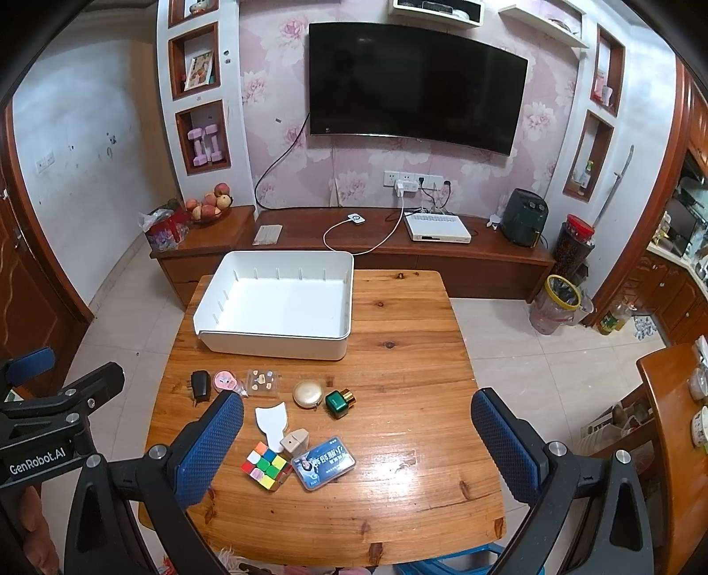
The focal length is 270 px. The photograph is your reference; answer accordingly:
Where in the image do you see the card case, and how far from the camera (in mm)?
[328,462], 356 mm

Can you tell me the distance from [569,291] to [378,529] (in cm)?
159.8

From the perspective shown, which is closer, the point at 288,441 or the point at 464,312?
the point at 288,441

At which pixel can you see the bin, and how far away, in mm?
(275, 347), 473 mm

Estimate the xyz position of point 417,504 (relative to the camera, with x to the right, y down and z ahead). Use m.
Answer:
(0.092, 0.296, 0.339)

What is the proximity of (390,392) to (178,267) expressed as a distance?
1186mm

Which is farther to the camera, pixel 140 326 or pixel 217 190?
pixel 140 326

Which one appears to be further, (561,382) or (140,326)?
(140,326)

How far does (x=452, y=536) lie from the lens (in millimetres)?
297

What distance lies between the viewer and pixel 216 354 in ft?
1.64

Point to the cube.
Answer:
(264, 465)

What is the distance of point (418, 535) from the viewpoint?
0.995ft

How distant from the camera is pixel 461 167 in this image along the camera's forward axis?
4.162ft

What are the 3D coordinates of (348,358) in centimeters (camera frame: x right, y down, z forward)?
(-1.7, 8.6, 51.5)

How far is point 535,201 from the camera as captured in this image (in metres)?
1.16

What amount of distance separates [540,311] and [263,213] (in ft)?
5.53

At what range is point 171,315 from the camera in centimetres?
136.4

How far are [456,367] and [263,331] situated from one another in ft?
1.31

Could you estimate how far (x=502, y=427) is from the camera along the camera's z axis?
8.1 cm

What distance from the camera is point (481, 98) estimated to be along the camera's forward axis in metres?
0.91
